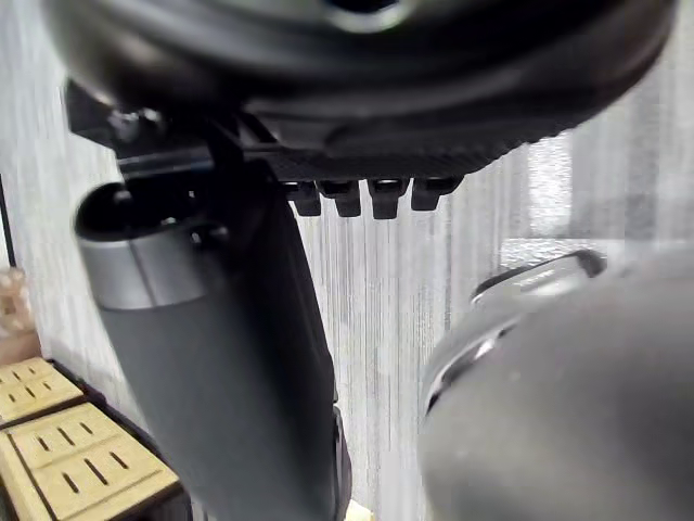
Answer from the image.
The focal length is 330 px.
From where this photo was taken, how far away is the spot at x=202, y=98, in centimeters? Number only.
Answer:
4.8
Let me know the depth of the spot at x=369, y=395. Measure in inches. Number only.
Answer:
34.7
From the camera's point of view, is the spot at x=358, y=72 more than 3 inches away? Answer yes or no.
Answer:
No
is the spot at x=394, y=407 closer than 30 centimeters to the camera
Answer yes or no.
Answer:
No
